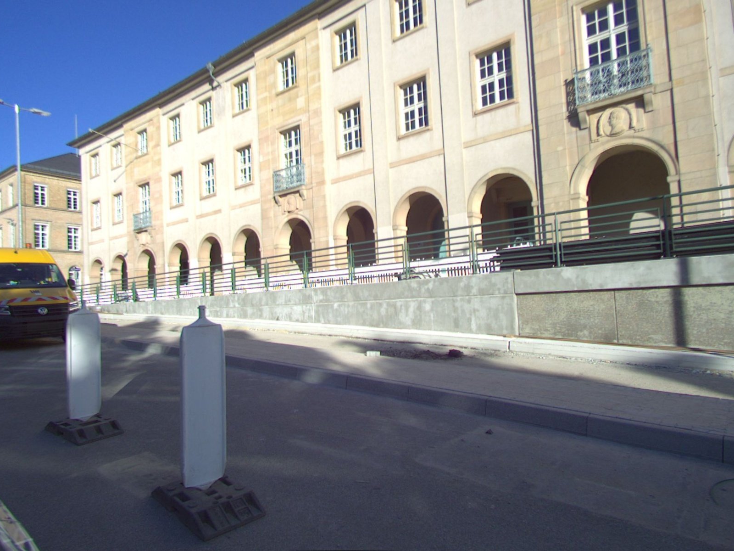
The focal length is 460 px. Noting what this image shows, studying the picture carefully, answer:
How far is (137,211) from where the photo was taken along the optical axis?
31097mm

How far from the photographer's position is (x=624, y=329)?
936 cm

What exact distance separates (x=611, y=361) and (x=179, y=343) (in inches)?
343

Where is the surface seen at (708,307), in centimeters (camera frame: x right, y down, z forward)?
(618, 56, 852)

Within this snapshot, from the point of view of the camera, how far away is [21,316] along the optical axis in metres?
10.1

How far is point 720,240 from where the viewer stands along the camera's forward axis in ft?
28.1

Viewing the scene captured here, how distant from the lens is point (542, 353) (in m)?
9.66

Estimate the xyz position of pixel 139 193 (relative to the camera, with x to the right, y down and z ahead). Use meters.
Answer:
(-15.80, -5.58, 31.22)

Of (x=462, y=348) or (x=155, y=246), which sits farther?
(x=155, y=246)

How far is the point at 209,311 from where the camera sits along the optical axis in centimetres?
1818

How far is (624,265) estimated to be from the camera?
9278 mm

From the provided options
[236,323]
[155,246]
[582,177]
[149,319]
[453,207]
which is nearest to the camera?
[582,177]

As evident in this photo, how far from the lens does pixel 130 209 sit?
31.4m

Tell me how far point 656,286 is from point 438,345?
4.60m

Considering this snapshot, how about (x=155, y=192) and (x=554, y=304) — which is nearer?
(x=554, y=304)

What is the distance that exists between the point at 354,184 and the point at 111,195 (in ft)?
74.5

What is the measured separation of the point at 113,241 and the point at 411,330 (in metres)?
29.0

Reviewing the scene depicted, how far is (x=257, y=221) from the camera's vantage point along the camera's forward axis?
2398cm

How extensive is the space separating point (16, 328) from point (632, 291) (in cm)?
1321

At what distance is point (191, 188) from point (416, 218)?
47.9 ft

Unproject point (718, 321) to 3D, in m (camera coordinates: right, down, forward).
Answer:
(6.29, 0.79, 8.45)

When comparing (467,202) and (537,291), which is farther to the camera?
(467,202)

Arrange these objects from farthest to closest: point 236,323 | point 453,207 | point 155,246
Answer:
1. point 155,246
2. point 453,207
3. point 236,323
